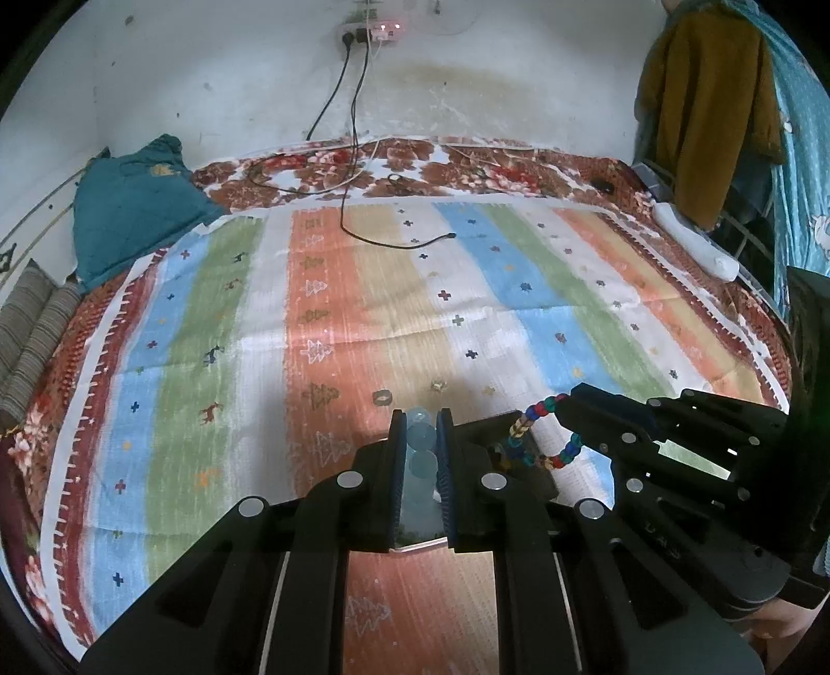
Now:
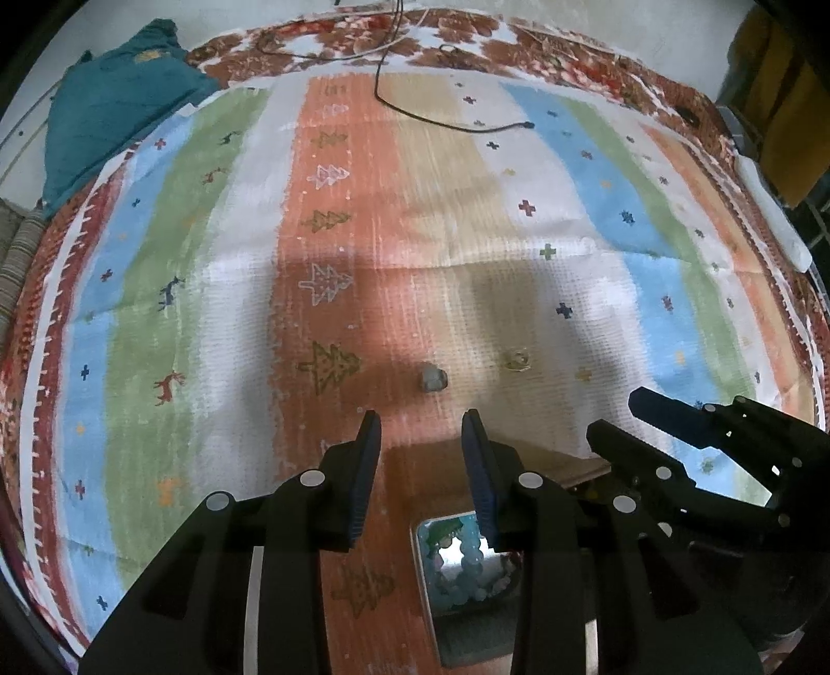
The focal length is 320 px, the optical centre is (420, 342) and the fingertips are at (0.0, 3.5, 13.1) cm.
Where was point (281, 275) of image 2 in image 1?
[289, 347]
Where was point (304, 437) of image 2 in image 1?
[306, 430]
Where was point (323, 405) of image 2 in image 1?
[317, 414]
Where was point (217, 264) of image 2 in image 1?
[246, 340]
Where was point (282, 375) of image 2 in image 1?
[292, 399]
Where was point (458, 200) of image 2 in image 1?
[397, 297]
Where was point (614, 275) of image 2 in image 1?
[508, 326]
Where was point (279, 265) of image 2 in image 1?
[287, 341]
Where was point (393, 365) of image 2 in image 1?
[359, 394]
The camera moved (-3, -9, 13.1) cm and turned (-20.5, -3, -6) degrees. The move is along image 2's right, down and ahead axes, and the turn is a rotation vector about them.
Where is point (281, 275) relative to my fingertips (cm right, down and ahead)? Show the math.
In image 1: (289, 347)
Lens distortion: too large to triangulate
Estimated depth ~ 22.7 cm
Right of the camera ~ -10.7 cm
Down from the camera ~ -5.1 cm
Offset = (right, down, depth) - fingertips = (-10.7, -5.1, 22.7) - (0.0, 3.5, 13.1) = (-10.7, -8.6, 9.6) cm
Between the fingers? no
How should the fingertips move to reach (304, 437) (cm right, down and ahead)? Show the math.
In image 1: (306, 430)
Lens distortion: small
Without the rotation = (306, 430) rotated by (20.5, 3, 6) degrees = (325, 302)
Parallax in y = 302 - 437 = -135 px
Pixels from centre = 302 - 342 = -40 px
Depth = (focal length * move down - pixels from centre * move ahead) / parallax = (320 * (-9) - (-40) * 13.1) / (-135) = (-2880 - (-524)) / (-135) = -2356 / (-135) = 17.5 cm
Right of the camera ~ -6.9 cm
Down from the camera ~ 5.7 cm
Offset = (right, down, depth) - fingertips = (-6.9, 5.7, 17.5) - (0.0, 3.5, 13.1) = (-6.9, 2.2, 4.4) cm
Between the fingers? no
